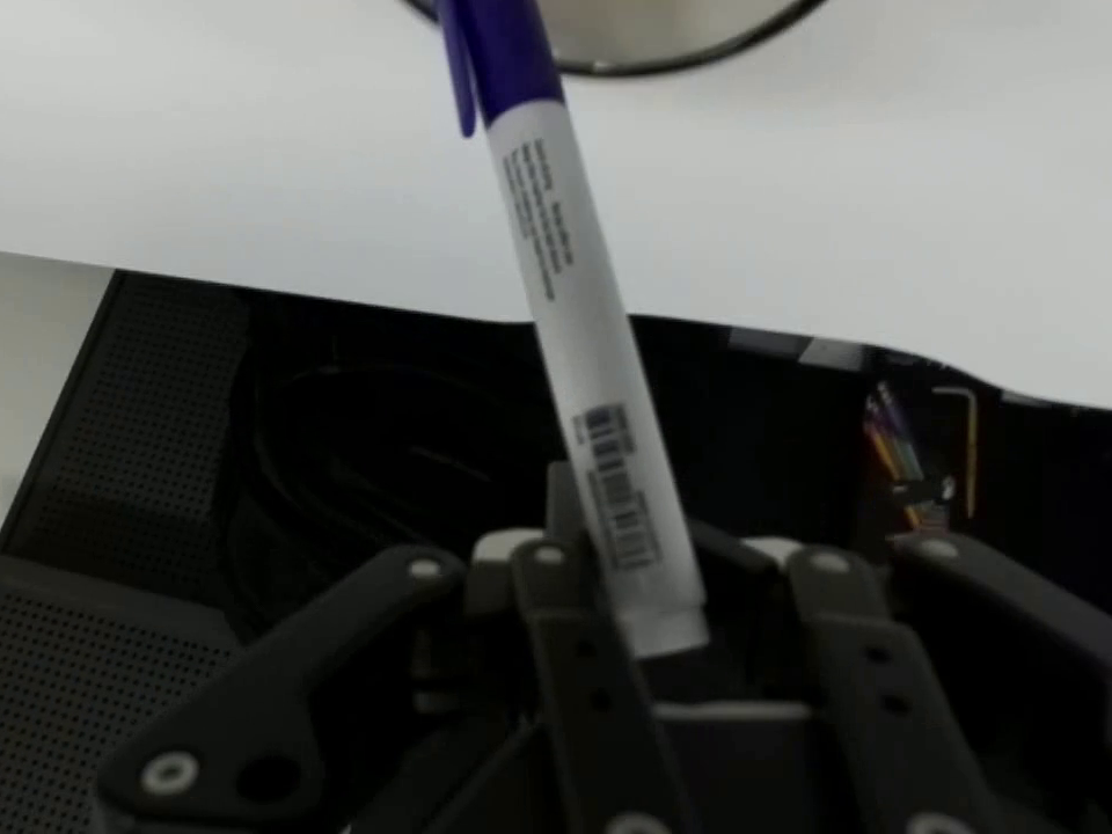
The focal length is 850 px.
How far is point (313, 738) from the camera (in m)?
0.091
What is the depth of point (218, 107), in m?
0.355
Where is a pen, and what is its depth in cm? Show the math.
Location: (505, 77)
Edges: (537, 332), (622, 308)
Apparent size = √((622 - 537)² + (332 - 308)²) = 88 px
Actual size ≈ 1.5 cm
Depth = focal length · actual size / apparent size = 850 · 1.5 / 88 = 14.5 cm
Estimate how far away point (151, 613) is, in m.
0.721
